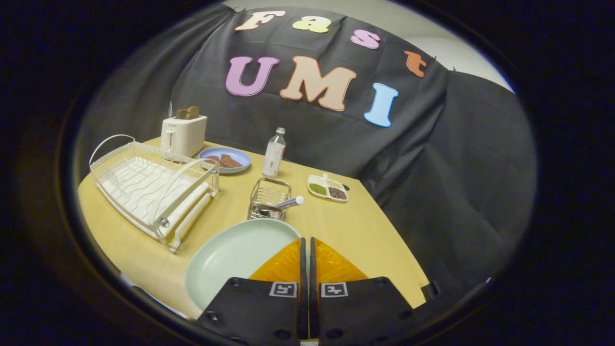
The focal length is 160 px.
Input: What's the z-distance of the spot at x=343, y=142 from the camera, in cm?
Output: 80.5
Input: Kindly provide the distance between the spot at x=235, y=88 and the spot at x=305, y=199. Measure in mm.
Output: 759
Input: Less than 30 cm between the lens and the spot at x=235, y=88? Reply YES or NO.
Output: NO
